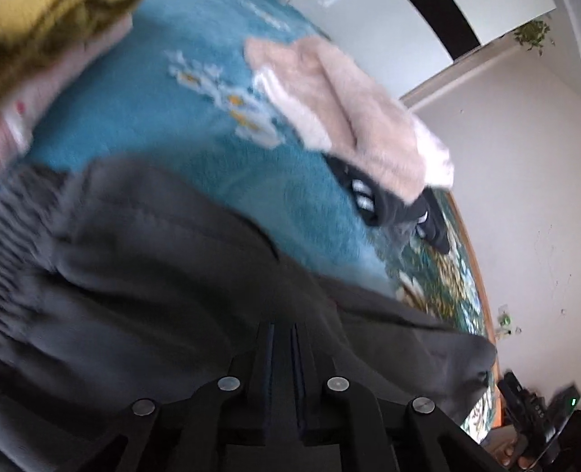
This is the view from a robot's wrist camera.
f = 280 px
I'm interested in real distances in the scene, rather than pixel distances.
### How far do you reckon the spot at pixel column 449, row 104 is from the spot at pixel column 168, row 306? Reply in plain English.
365.8 cm or so.

### From this vantage point, how far off is the spot at pixel column 449, row 104? Reply in plain English.
Depth: 269.8 cm.

### What depth would a depth sensor at the camera report for the spot at pixel column 142, row 277? Reply in plain English.
12.9 cm or so.

